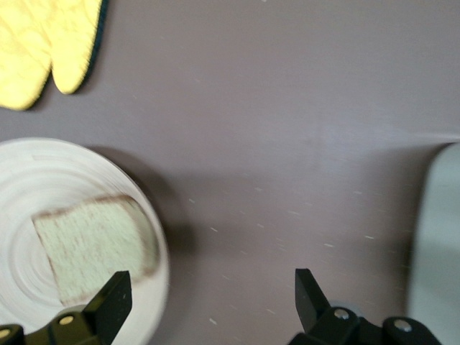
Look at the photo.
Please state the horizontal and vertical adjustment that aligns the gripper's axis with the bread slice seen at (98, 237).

Left by 5.7in, then down by 1.3in

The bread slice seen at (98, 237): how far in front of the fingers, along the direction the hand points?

Approximately 6.3in

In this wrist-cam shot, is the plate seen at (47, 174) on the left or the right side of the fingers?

Left

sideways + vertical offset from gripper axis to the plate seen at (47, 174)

Left by 8.3in, then up by 1.5in

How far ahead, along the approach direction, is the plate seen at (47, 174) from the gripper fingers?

Approximately 6.9in

